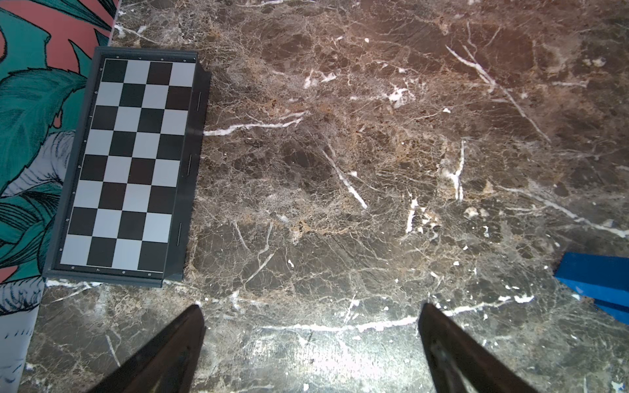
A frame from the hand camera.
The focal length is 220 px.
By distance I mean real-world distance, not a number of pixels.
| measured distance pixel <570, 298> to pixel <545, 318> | 4 cm |
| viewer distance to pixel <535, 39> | 29 cm |
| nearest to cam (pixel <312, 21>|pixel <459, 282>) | pixel <459, 282> |
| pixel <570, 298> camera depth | 25 cm |
